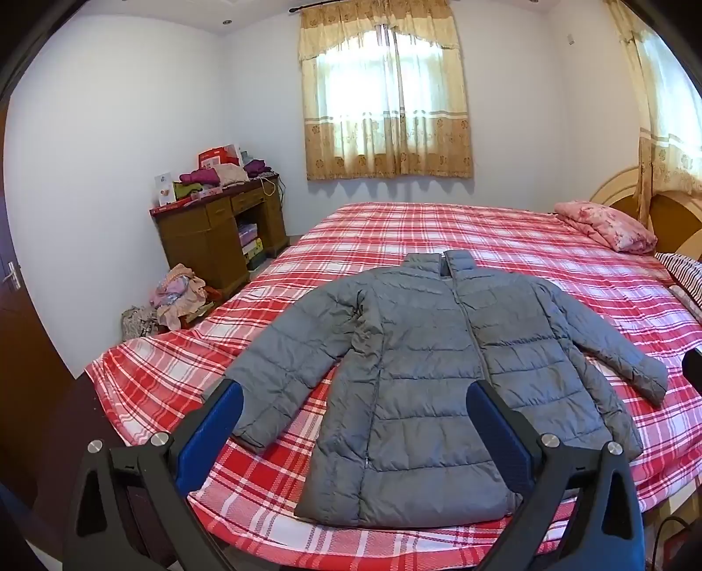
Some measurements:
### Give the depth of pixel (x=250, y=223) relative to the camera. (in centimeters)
228.9 centimeters

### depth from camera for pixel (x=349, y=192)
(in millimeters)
2402 millimeters

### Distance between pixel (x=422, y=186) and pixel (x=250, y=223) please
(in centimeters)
159.3 centimeters

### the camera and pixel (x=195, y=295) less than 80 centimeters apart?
No

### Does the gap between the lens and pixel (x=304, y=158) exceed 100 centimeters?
Yes

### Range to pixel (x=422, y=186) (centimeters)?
222.6 centimeters

